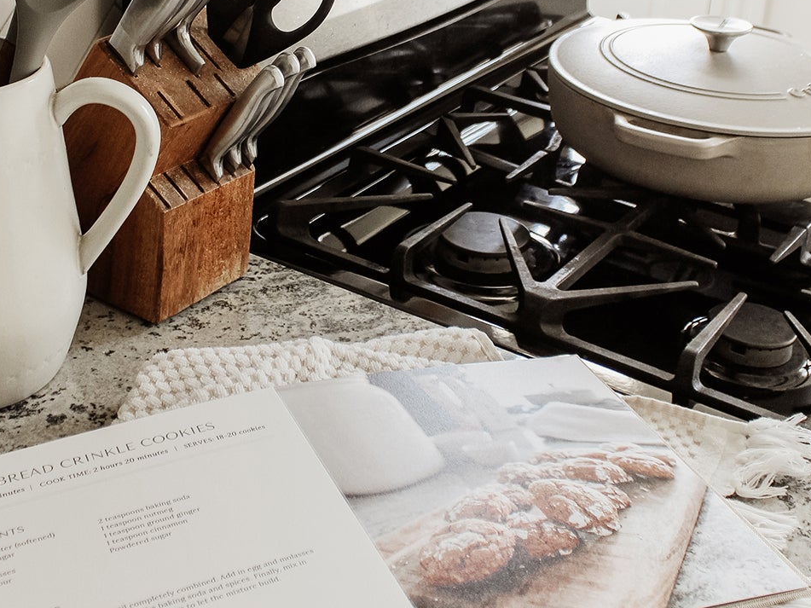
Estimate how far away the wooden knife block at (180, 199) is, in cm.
64.7
